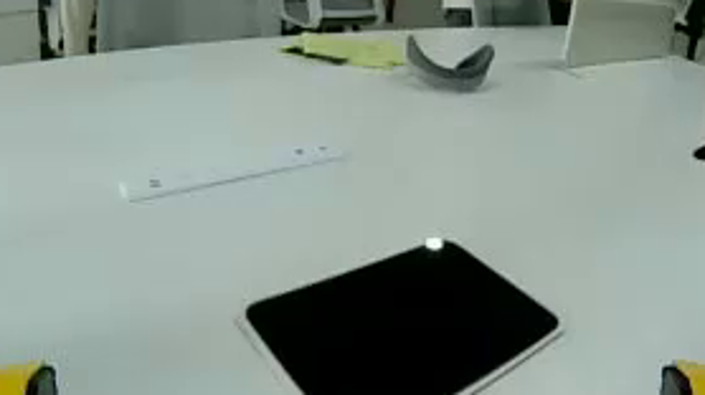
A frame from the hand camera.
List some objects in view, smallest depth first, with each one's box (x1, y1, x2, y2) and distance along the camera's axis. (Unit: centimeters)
- white power strip: [119, 144, 342, 203]; 59.4 cm
- gray curved object: [406, 35, 495, 91]; 99.3 cm

